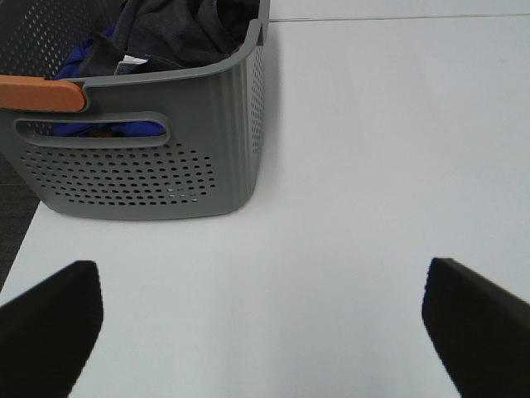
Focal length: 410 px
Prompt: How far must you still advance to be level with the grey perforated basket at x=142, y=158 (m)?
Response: ~0.236 metres

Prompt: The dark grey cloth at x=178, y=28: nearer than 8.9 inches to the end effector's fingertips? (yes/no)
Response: No

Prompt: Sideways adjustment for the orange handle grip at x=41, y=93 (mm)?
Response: Left 151 millimetres

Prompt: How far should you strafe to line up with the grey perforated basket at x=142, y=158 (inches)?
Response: Left 4.0 inches

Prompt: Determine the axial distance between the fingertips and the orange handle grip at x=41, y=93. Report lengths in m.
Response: ~0.189 metres

